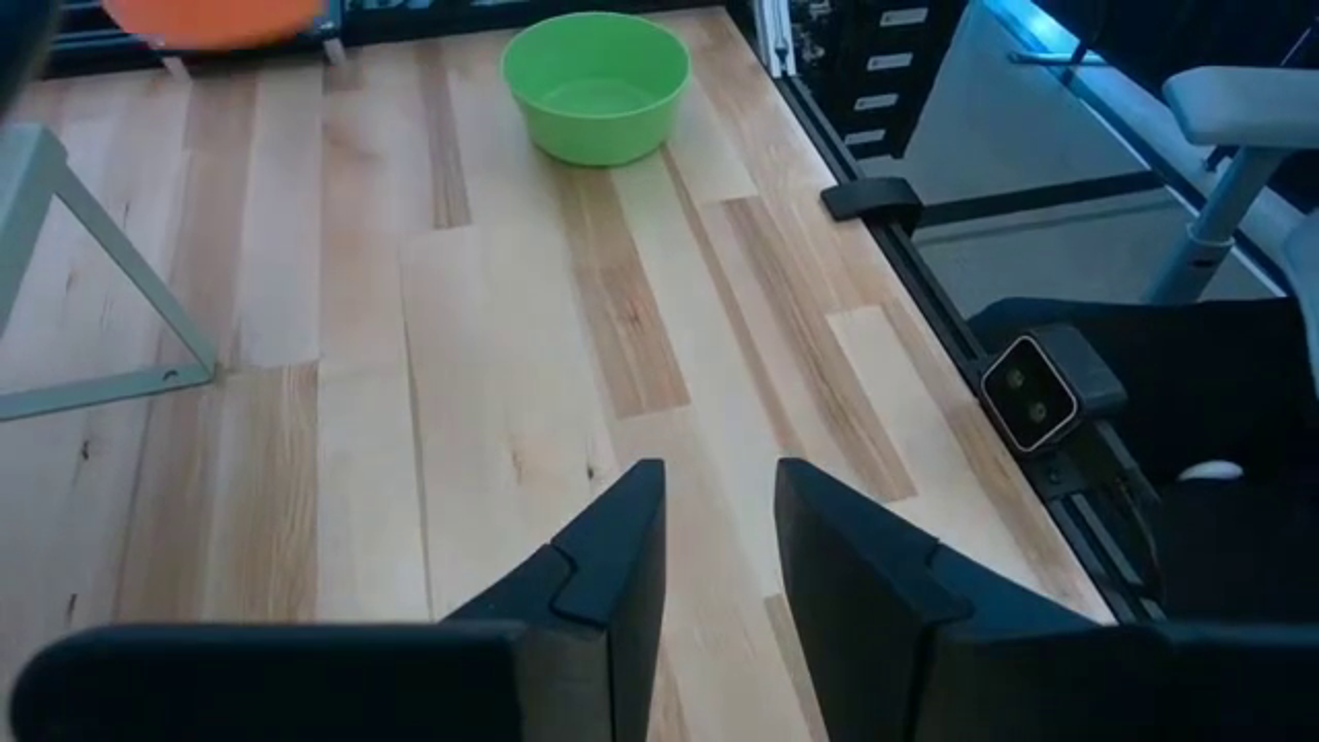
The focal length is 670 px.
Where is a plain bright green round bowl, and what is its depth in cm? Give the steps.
Position in the image: (598, 64)
Edges: (512, 89), (681, 89)
Apparent size = 681 − 512 = 169 px
Physical size ≈ 11.1 cm
Distance from the camera = focal length × physical size / apparent size = 670 × 11.1 / 169 = 44.0 cm
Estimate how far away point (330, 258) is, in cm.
37.9
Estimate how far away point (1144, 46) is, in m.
1.852
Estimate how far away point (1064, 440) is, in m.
0.295
